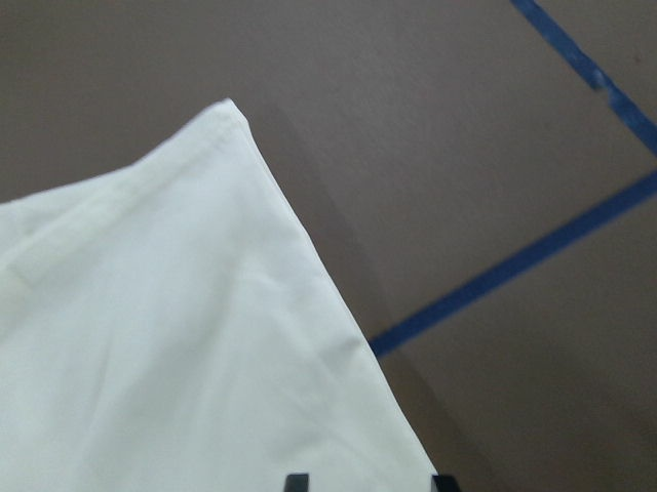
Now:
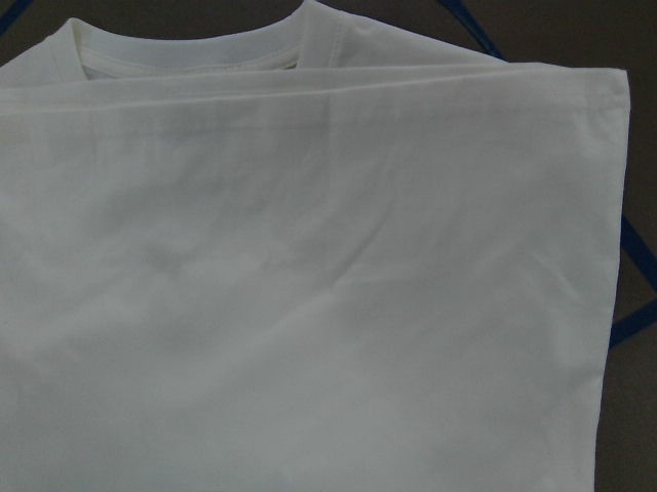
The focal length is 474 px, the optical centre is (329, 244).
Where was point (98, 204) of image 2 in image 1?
out of view
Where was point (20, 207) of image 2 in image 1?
out of view
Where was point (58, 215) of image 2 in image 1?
out of view
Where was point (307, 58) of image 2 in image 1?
out of view
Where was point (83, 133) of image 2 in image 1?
out of view
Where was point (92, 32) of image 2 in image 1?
out of view
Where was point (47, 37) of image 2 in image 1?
out of view
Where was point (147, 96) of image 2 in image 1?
out of view
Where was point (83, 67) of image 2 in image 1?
out of view
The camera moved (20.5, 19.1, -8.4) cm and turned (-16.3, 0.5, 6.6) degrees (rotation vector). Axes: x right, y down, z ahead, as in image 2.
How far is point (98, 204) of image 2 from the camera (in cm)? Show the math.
Match in image 1: out of view, so can't triangulate
Depth ≈ 32.4 cm
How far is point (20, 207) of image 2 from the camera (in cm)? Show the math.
Match in image 1: out of view, so can't triangulate
Depth ≈ 33.9 cm
